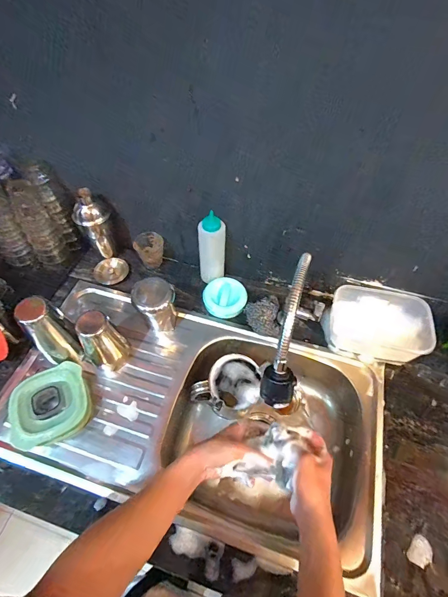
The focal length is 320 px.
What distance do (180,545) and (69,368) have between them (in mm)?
377

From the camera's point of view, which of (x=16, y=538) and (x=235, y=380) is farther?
(x=16, y=538)

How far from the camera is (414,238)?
1.986 ft

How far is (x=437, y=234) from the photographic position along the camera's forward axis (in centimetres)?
59.1

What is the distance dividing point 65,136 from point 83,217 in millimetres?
170

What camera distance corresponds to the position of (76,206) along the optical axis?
28.81 inches

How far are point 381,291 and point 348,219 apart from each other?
0.703 ft

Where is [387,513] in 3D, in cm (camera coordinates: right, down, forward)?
(27.9, 36.6, 54.0)

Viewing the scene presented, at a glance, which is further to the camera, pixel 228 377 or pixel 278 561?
pixel 228 377

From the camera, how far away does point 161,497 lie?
1.398 ft

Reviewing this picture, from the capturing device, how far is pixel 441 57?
0.426 meters

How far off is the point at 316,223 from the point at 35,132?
24.67 inches

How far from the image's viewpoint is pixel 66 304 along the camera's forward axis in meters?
0.773

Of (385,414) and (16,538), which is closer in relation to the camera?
(385,414)

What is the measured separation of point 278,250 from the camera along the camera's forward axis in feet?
2.400

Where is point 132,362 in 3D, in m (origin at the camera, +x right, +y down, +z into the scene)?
(-0.208, 0.144, 0.718)

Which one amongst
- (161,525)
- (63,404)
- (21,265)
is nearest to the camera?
(161,525)

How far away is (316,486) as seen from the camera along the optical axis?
42.3 centimetres

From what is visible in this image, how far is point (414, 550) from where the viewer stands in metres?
0.514

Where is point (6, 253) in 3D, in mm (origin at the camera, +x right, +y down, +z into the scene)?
(-530, -110, 770)

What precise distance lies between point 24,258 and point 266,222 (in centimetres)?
60.4

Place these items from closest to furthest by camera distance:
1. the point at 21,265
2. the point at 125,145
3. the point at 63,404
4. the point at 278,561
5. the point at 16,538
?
the point at 278,561, the point at 63,404, the point at 125,145, the point at 21,265, the point at 16,538

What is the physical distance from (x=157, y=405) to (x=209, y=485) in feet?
0.661
